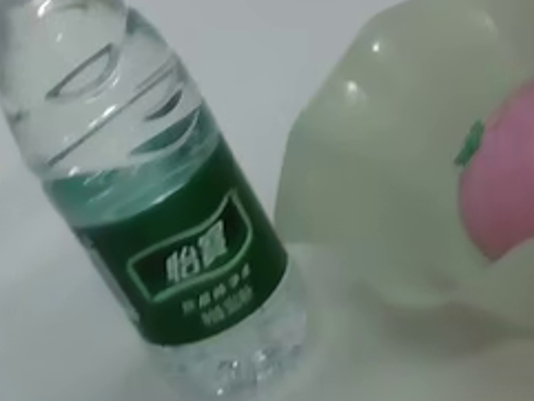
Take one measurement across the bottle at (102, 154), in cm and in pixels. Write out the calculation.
Actual size ≈ 5.7 cm
Endpoints: (44, 190), (199, 95)
Size in the image = √((199 - 44)² + (190 - 95)²) = 182 px
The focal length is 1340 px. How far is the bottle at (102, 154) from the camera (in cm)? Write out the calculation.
Distance from the camera = focal length · actual size / size in the image = 1340 · 5.7 / 182 = 42.0 cm
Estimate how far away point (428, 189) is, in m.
0.47
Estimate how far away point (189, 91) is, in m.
0.42
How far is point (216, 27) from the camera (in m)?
0.73
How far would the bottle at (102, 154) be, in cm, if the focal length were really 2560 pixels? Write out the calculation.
Distance from the camera = focal length · actual size / size in the image = 2560 · 5.7 / 182 = 80.2 cm
